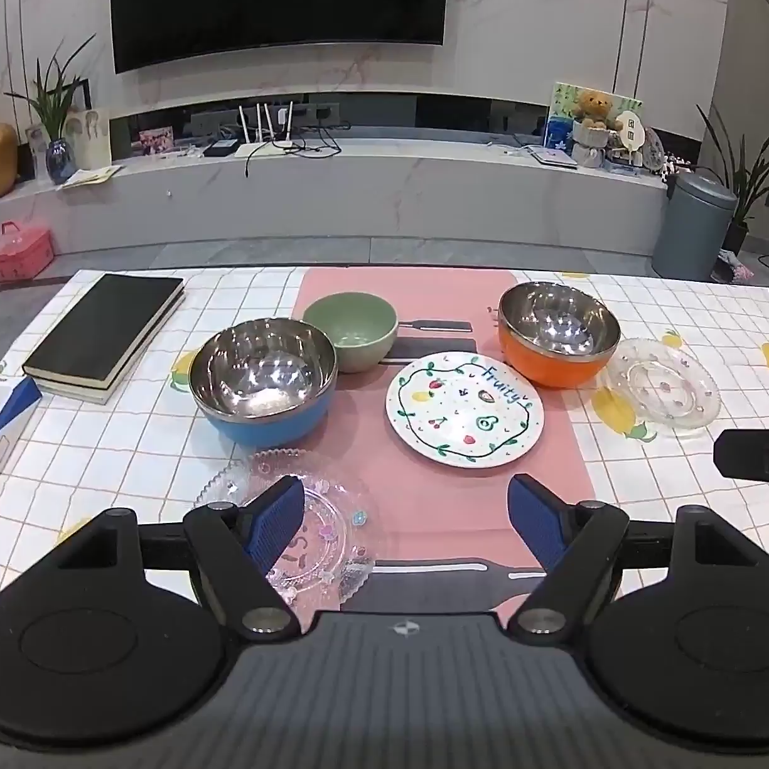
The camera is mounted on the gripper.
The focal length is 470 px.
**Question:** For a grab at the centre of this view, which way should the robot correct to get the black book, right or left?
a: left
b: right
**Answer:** a

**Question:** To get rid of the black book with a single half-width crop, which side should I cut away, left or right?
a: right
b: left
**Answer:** b

